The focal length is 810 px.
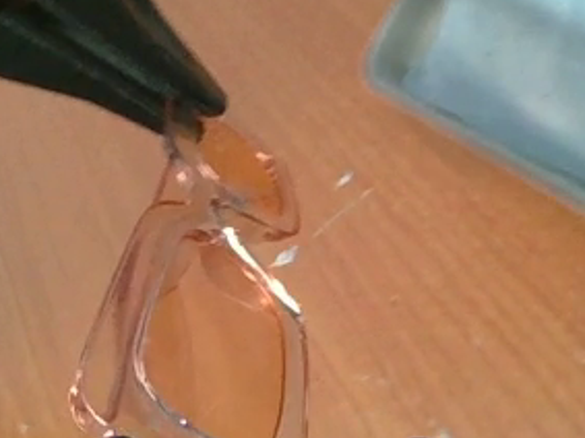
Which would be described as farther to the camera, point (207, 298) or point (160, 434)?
point (207, 298)

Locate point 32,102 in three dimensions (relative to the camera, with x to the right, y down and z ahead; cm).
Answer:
(-17.4, -7.8, 53.2)

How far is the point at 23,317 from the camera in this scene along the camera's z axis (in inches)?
17.96

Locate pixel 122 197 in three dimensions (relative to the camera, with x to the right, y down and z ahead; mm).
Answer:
(-87, -11, 412)

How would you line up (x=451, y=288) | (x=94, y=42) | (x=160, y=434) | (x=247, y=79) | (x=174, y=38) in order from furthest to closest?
(x=247, y=79), (x=451, y=288), (x=174, y=38), (x=94, y=42), (x=160, y=434)

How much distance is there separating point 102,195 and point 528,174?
25.6 cm

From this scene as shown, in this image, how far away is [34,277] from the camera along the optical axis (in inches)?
18.15

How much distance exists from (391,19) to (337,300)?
100mm

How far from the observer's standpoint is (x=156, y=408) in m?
0.13

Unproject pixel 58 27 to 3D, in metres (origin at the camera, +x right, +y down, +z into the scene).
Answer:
(-0.058, -0.048, 0.198)

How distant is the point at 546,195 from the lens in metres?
0.24

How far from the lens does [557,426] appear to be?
21.8cm

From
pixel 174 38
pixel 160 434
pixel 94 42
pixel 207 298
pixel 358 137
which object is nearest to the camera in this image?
pixel 160 434

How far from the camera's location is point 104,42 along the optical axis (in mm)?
199

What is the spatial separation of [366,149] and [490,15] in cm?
6.5

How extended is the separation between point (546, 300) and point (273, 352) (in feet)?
0.33

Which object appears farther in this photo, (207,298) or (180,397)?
(207,298)

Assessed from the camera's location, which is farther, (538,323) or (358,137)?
(358,137)

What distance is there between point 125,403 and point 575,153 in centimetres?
15.4

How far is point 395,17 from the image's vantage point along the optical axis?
0.919 feet

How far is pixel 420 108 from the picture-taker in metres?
0.27

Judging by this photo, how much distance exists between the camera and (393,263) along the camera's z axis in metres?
0.27

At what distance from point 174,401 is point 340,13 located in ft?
0.74
